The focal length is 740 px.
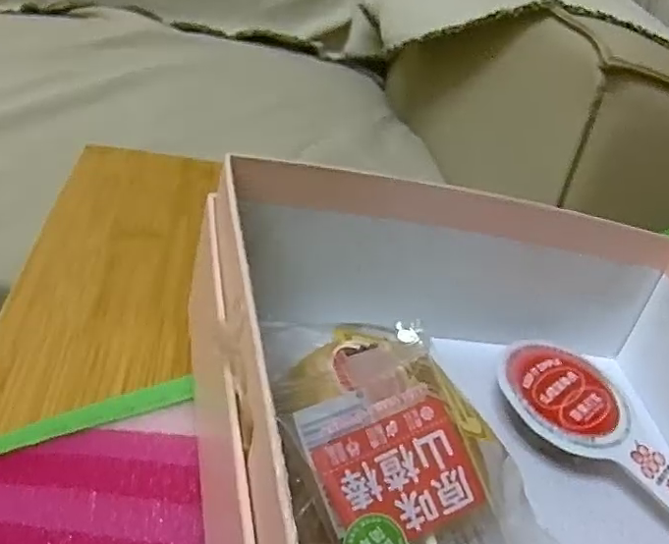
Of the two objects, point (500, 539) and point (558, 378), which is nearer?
point (500, 539)

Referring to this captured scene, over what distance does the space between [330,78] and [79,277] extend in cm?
60.0

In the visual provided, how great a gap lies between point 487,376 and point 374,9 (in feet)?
2.27

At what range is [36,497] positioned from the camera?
0.18 meters

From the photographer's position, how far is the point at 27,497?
0.579 ft

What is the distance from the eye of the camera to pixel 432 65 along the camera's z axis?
72.2cm

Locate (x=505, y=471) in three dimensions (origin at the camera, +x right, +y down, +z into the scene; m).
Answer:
(0.056, 0.063, 0.227)

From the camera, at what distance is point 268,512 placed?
127 millimetres

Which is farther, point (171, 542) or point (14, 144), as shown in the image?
point (14, 144)

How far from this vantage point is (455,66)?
2.183 feet

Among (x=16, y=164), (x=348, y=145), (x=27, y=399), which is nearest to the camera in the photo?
(x=27, y=399)

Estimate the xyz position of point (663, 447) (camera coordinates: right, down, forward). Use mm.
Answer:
(134, 65, 269)

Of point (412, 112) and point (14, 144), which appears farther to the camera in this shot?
point (412, 112)

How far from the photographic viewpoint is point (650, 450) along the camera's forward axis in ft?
0.82

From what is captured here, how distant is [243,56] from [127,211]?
1.715 ft

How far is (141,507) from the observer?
185 mm

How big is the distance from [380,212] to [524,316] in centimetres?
7.5

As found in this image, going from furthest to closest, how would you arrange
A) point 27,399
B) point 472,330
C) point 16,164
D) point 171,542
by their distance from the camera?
point 16,164 > point 472,330 > point 27,399 > point 171,542

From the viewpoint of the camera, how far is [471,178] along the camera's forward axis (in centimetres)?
59.6

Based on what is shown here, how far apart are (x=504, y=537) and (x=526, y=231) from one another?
0.12 m

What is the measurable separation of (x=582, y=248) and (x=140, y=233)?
19.3 cm

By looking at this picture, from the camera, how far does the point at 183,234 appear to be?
33.7 cm

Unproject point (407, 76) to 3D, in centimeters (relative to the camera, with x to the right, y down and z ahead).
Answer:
(8.4, -22.0, 80.1)
